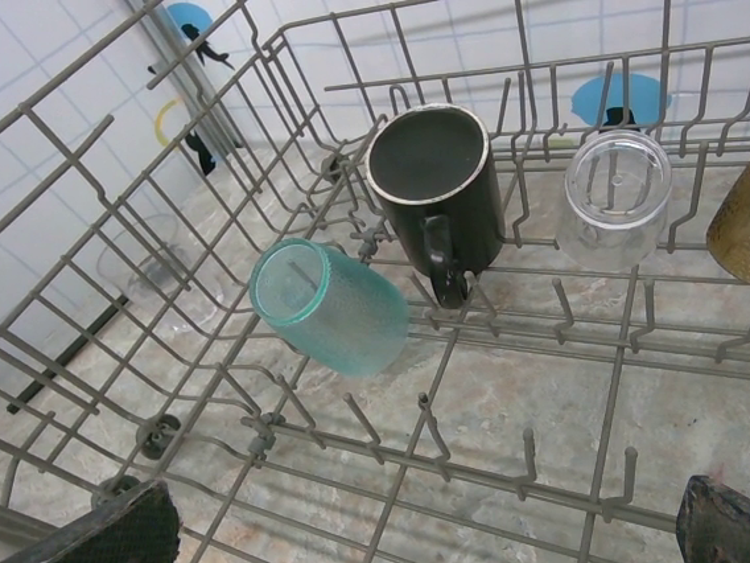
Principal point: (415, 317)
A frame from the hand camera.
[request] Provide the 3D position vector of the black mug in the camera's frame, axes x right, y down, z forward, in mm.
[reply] (13, -84, 312)
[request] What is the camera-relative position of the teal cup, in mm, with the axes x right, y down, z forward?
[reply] (-46, -6, 300)
